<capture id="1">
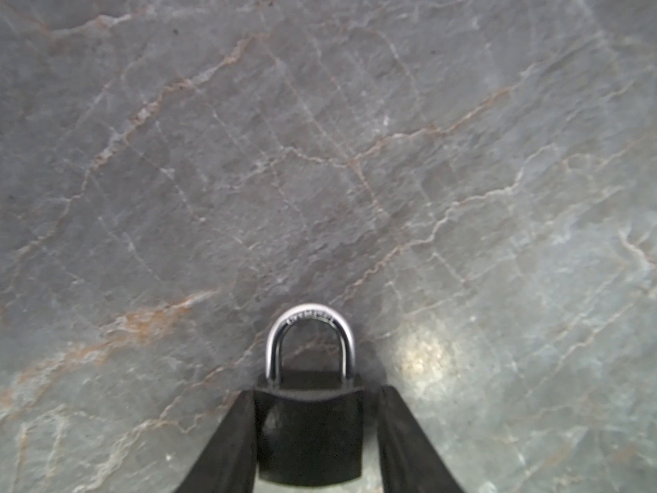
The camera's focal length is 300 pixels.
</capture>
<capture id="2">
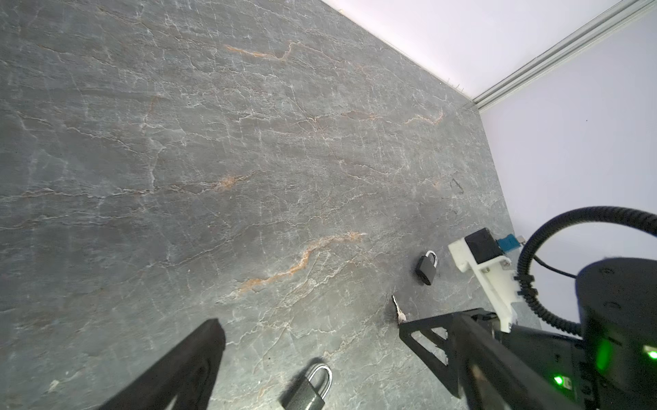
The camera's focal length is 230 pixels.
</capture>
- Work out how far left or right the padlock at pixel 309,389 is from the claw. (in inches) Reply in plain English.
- Something like 0.8 inches to the left.
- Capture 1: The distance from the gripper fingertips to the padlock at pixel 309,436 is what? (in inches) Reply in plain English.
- Close to 0.4 inches.
